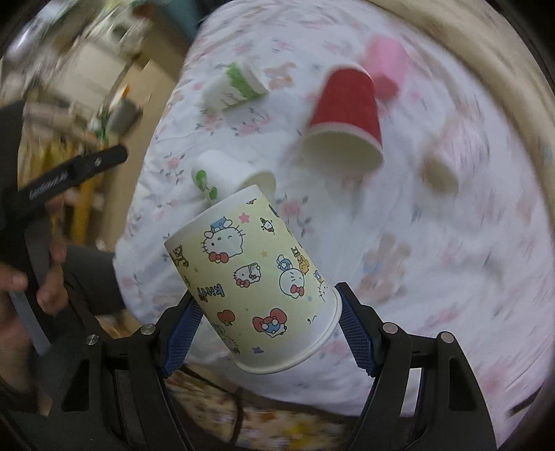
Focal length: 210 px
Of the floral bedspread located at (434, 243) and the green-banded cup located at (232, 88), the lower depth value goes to the floral bedspread.
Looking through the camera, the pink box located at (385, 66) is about 0.181 m away.
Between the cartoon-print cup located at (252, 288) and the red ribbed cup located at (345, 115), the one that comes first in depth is the cartoon-print cup.
